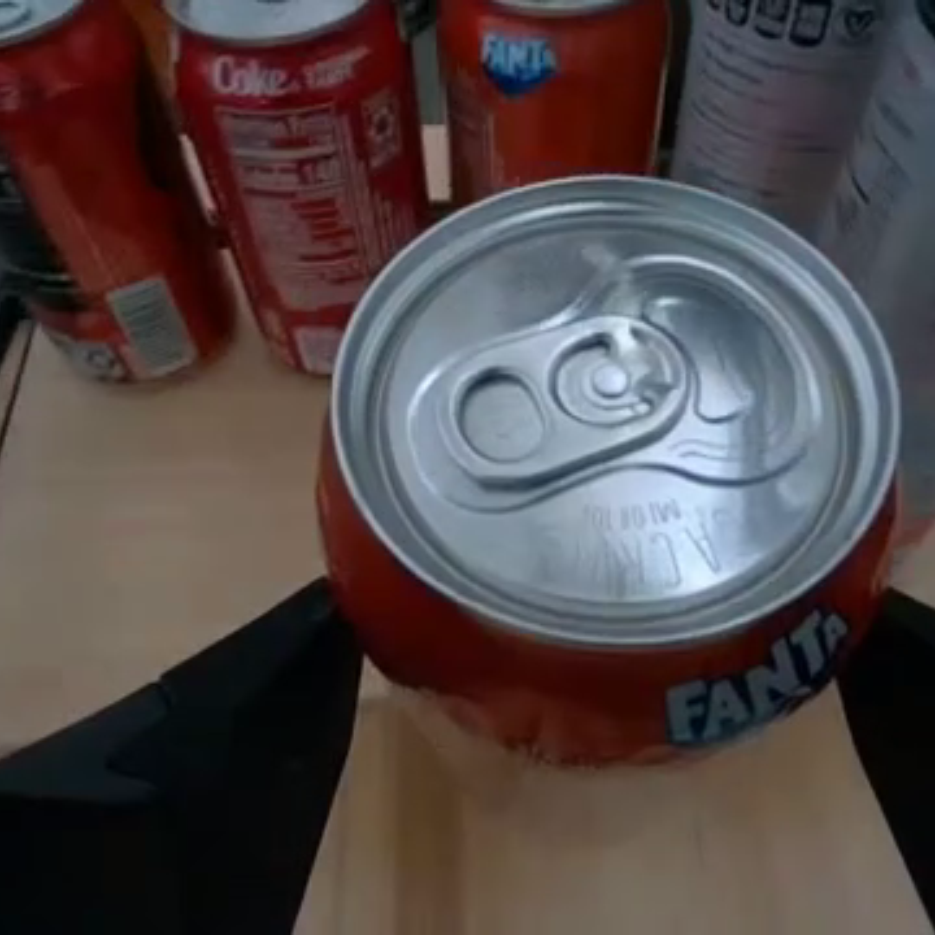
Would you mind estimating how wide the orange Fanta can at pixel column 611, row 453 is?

The orange Fanta can at pixel column 611, row 453 is approximately 56 mm in width.

